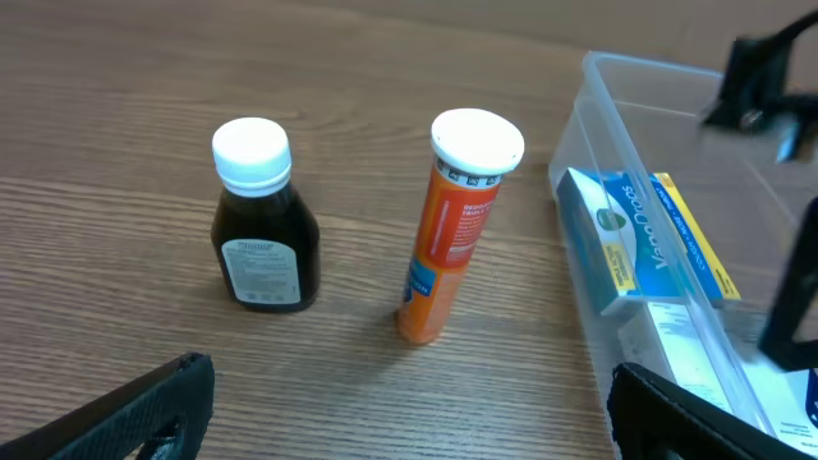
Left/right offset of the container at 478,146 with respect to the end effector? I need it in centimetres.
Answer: 2.4 centimetres right
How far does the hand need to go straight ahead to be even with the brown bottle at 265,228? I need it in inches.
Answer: 3.8 inches
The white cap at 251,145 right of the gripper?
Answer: No
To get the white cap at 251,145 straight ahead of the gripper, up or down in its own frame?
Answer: Up
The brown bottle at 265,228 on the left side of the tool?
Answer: Yes
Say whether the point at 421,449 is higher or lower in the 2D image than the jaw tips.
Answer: Lower
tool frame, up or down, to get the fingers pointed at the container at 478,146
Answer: Up
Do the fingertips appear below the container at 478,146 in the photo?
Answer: Yes
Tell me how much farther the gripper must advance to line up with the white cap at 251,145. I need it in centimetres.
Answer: 9.2 centimetres
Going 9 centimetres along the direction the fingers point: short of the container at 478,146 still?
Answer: No
